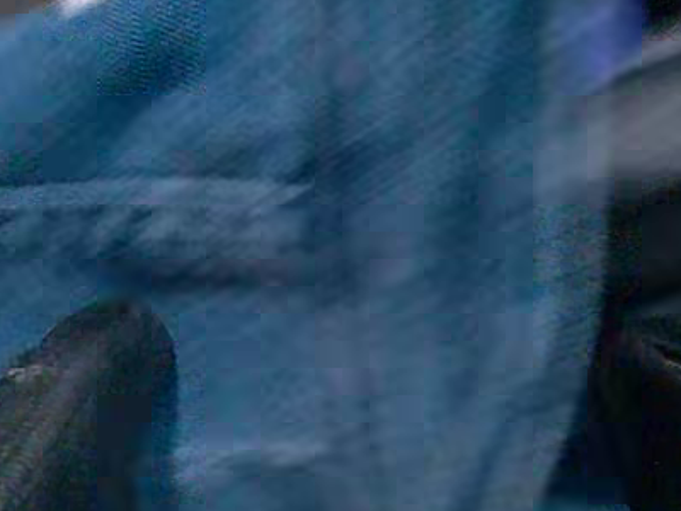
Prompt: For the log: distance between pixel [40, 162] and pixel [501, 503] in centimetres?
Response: 8.3 centimeters

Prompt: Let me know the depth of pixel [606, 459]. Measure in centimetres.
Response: 9.3 centimeters

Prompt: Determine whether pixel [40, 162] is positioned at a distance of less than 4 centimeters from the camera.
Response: no

